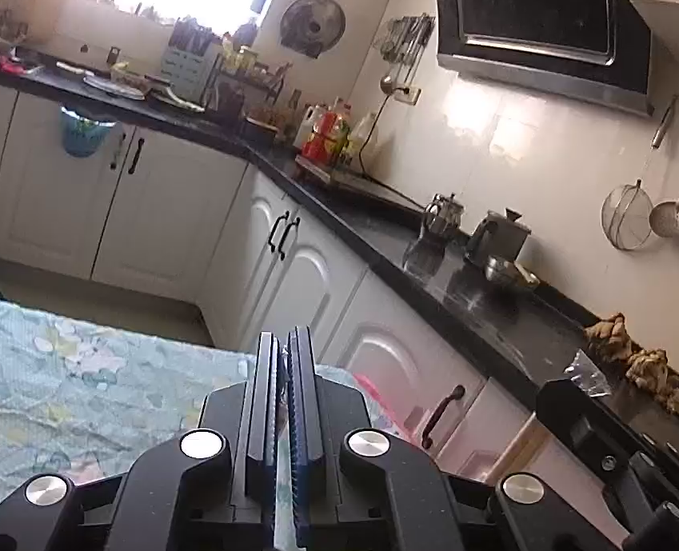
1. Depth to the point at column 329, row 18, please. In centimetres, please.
204.6 cm.
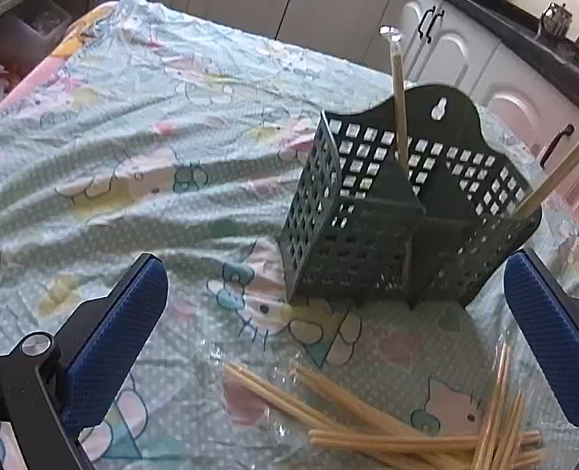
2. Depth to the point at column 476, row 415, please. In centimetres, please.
26.9 cm.
